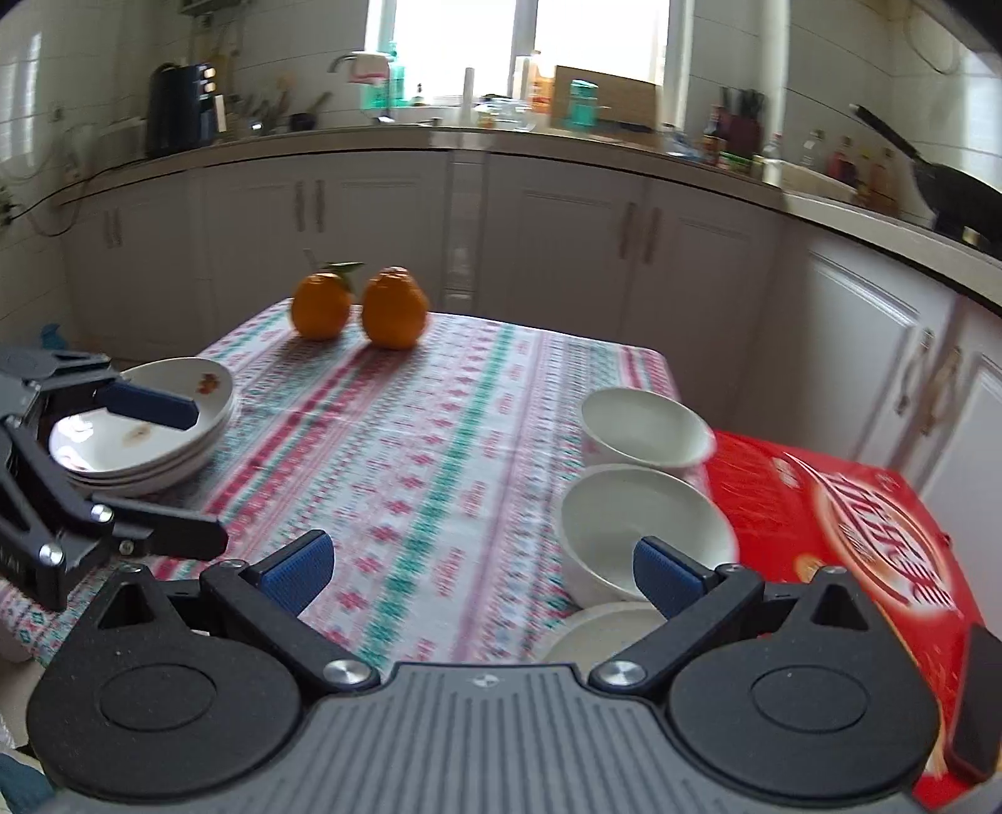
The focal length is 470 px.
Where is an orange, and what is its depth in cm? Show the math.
Location: (394, 303)
Opposite edges: (388, 348), (401, 268)
Size in the image = √((401 - 388)² + (348 - 268)²) = 81 px
True size ≈ 9.2 cm
Depth = focal length × true size / size in the image = 470 × 9.2 / 81 = 53.4 cm
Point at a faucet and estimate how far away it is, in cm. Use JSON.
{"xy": [346, 57], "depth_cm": 104.7}
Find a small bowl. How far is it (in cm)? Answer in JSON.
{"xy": [642, 427], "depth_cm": 38.1}
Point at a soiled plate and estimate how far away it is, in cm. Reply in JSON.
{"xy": [102, 444], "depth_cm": 30.9}
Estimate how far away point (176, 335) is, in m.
1.336
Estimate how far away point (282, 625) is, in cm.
6.8
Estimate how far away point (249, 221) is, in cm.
109.8
